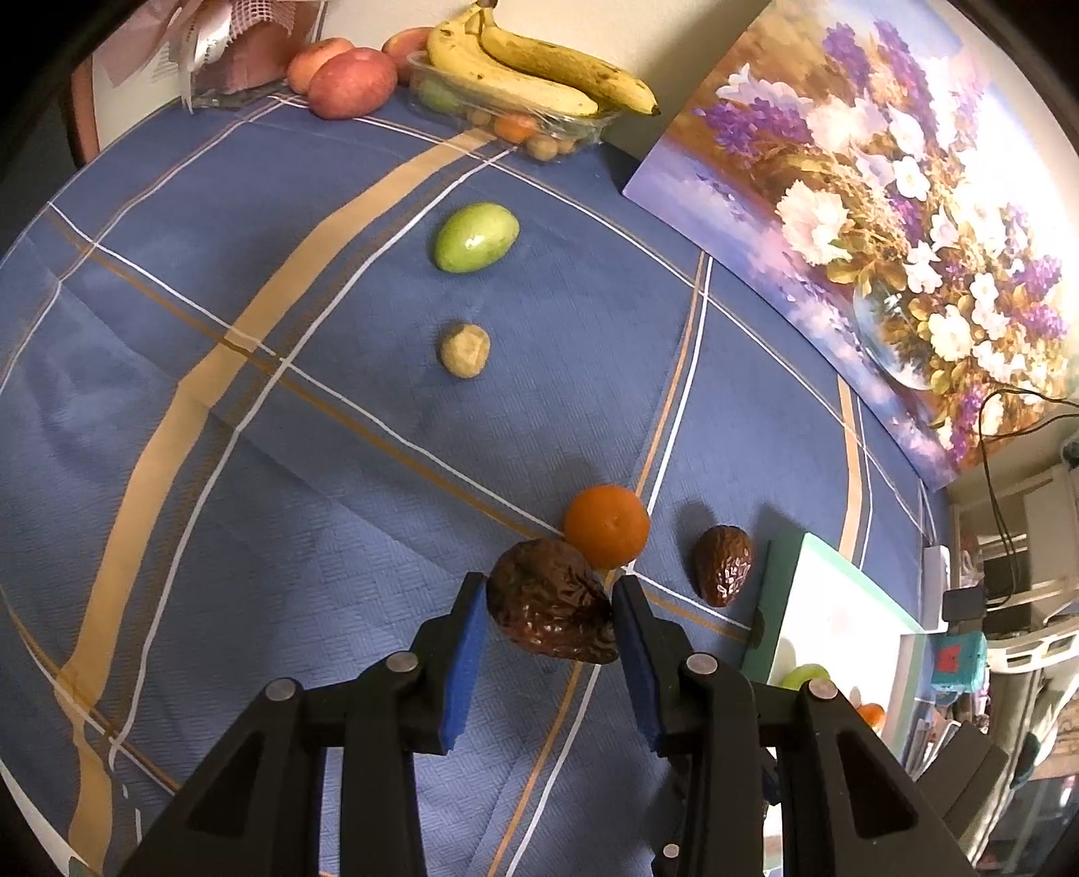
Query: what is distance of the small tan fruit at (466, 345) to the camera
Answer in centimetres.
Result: 18.1cm
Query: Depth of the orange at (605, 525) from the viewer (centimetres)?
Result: 17.2cm
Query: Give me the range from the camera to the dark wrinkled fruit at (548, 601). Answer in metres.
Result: 0.110m
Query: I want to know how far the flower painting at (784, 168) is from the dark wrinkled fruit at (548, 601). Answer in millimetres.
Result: 361mm
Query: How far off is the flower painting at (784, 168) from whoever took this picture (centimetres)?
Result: 22.5cm
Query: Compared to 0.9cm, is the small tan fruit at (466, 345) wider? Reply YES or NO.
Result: YES
